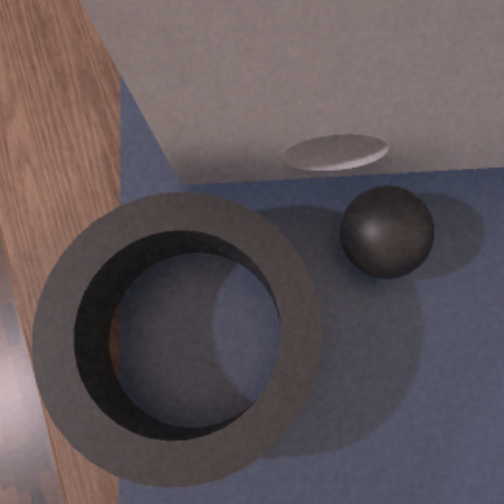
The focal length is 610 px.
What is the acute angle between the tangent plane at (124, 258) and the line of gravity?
0°

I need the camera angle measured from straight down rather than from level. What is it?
11°

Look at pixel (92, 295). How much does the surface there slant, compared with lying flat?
89°

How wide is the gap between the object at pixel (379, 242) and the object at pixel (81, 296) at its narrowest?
2 cm

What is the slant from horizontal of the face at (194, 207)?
0°

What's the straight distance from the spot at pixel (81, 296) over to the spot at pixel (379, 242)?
12 cm

